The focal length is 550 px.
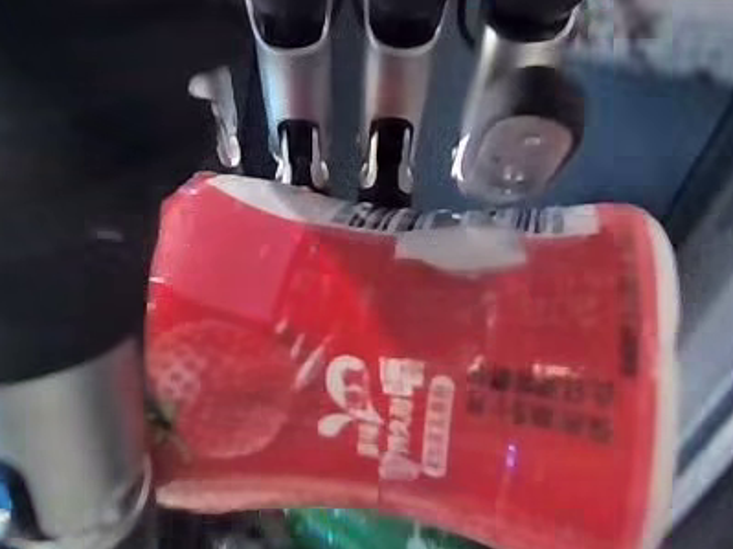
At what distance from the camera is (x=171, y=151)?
0.190ft

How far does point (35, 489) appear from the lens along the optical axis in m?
0.068

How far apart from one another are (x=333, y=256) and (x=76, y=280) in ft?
0.174

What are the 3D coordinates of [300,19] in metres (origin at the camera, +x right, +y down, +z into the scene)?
(-0.014, -0.052, 0.112)

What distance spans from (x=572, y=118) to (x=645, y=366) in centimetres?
4.4

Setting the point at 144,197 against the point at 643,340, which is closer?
the point at 144,197

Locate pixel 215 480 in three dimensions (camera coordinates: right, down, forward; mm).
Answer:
(-26, 35, 93)

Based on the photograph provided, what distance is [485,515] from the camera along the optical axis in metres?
0.093

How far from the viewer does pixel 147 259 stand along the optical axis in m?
0.064

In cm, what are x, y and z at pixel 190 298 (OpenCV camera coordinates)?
(-3.3, 0.4, 10.0)

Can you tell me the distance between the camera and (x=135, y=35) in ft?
0.158

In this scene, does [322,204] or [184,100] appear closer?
[184,100]

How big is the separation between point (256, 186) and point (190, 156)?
0.183 ft

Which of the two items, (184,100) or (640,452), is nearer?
(184,100)

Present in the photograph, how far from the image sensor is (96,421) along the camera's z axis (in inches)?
2.64

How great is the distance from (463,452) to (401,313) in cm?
2.5

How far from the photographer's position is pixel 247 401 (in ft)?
0.314

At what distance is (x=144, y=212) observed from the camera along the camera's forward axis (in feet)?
0.194

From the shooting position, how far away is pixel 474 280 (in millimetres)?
101

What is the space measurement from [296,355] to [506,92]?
0.196 feet

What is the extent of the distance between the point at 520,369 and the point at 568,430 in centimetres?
1.1
